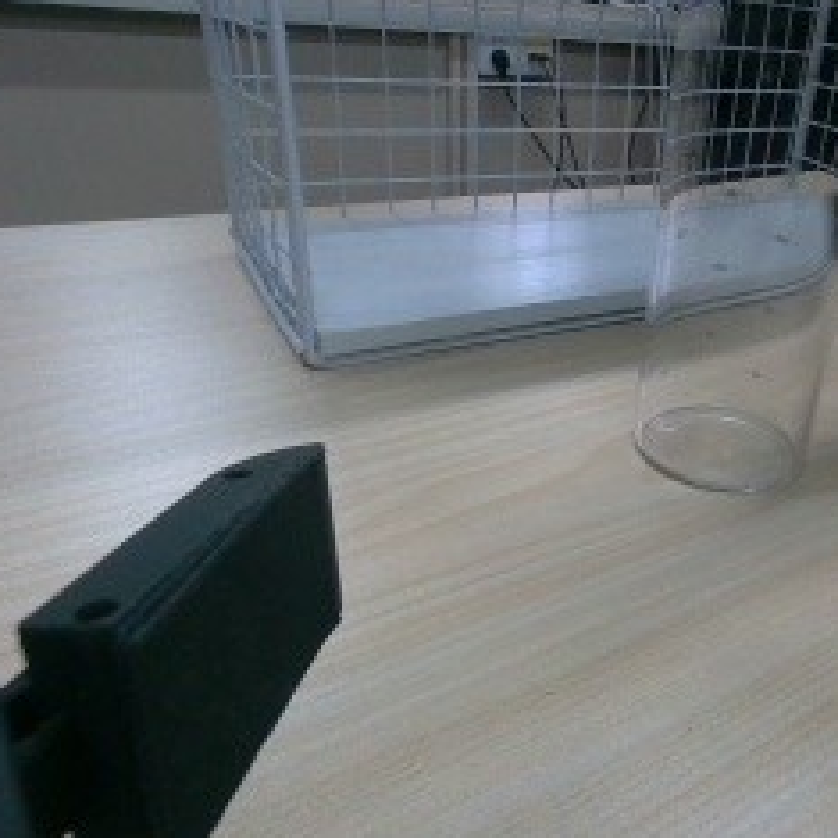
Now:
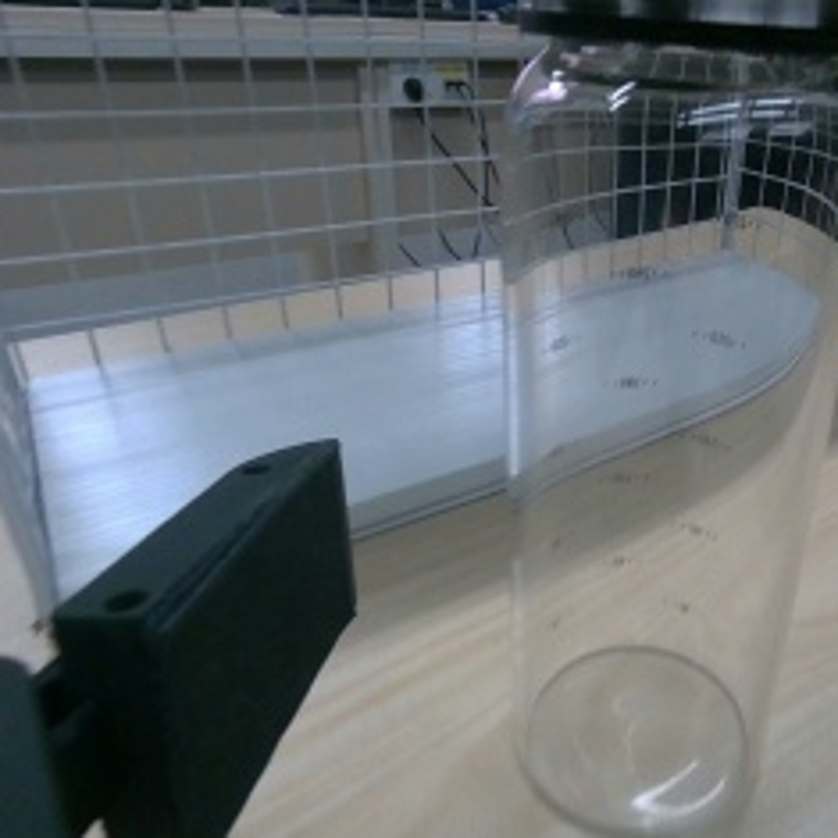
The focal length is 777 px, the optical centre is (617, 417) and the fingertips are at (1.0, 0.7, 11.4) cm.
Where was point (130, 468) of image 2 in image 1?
[334, 278]
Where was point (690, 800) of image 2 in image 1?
[756, 478]
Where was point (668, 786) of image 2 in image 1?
[742, 470]
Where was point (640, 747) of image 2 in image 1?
[722, 452]
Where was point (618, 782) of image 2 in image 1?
[708, 465]
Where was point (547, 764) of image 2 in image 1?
[659, 453]
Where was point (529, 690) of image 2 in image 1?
[642, 419]
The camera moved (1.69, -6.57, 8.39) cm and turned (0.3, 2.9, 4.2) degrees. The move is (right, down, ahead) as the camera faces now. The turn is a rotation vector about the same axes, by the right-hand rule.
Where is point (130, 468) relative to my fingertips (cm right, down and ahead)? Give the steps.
Match in image 1: (334, 278)
Lens distortion: small
With the camera's turn undone = (334, 278) rotated by (-0.3, -2.9, -4.2) degrees = (279, 302)
Shift in y = 302 - 468 = -166 px
Pixels from centre = 302 - 417 = -115 px
Depth = (focal length × move down - pixels from centre × move ahead) / shift = (777 × (-6.57) - (-115) × 8.39) / (-166) = (-5104.89 - (-964.85)) / (-166) = -4140.04 / (-166) = 24.9 cm
Right of the camera ≈ -15.8 cm
Down from the camera ≈ 1.7 cm
Offset = (right, down, depth) - fingertips = (-15.8, 1.7, 24.9) - (1.0, 0.7, 11.4) = (-16.8, 1.0, 13.5) cm
Would closing now pinch that exact spot? no
